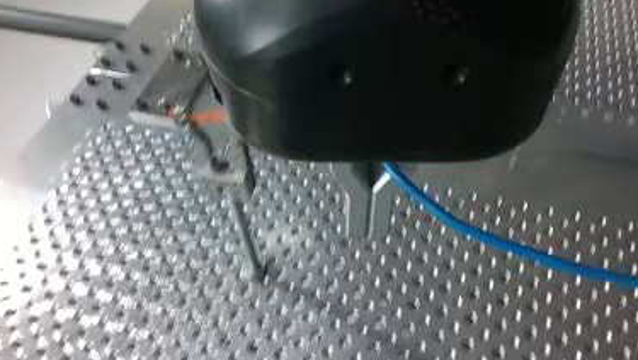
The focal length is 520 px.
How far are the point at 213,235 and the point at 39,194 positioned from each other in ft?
0.527

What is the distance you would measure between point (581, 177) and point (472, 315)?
0.165 metres

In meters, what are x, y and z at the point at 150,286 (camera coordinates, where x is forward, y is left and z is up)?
(0.386, 0.126, -0.080)

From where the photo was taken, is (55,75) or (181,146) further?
(55,75)

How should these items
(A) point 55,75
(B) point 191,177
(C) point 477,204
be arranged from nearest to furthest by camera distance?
(C) point 477,204 < (B) point 191,177 < (A) point 55,75

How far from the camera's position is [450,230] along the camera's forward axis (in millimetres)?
404

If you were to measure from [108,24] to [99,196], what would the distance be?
0.299m

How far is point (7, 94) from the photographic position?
0.610m

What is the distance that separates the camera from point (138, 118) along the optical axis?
1.642 ft

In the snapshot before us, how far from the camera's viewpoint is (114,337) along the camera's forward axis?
0.362 m

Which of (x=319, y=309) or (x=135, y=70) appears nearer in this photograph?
(x=319, y=309)

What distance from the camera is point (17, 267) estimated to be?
0.402 meters

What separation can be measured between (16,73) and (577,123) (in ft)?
2.045

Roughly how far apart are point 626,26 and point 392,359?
18.01 inches

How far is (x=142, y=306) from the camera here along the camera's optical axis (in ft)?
1.235

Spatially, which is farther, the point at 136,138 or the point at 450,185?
the point at 136,138

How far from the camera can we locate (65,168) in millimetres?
465

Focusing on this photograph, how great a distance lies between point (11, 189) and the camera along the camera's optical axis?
17.83 inches

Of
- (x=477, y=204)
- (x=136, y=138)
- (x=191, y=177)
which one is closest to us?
(x=477, y=204)

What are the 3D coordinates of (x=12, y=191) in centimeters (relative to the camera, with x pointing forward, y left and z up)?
(45.2, 26.3, -1.0)

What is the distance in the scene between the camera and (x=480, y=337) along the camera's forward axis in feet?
1.143

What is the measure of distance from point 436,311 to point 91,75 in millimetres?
415

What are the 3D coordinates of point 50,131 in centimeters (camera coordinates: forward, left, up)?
(49.6, 25.3, 4.5)
